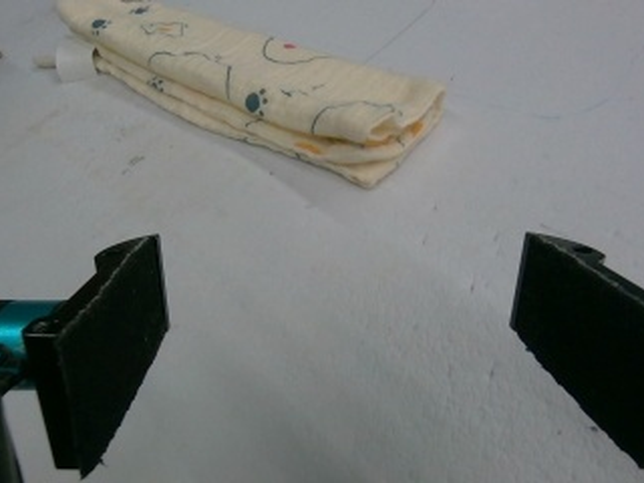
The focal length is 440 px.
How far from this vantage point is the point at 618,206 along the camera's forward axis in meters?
0.186

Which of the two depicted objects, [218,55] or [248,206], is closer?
[248,206]

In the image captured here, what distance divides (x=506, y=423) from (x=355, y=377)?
0.049 metres

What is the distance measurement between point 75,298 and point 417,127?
0.592 ft

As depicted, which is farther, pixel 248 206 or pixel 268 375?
pixel 248 206

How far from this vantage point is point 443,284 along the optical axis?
0.172 m

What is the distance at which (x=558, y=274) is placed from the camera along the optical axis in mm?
89

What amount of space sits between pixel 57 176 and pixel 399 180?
19.3cm

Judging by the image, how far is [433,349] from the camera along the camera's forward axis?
157 millimetres

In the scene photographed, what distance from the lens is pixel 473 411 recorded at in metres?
0.142

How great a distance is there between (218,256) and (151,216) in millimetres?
48

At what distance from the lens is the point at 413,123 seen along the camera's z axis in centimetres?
21.3

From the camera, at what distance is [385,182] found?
0.209 m

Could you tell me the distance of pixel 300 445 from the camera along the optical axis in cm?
14.1

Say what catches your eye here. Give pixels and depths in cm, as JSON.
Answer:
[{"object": "cloth", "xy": [260, 81], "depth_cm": 22.7}]

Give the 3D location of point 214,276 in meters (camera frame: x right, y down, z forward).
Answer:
(-0.047, 0.015, 0.186)

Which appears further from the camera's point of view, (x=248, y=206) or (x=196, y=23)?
(x=196, y=23)

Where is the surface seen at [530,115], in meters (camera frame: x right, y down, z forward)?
(0.104, -0.063, 0.226)
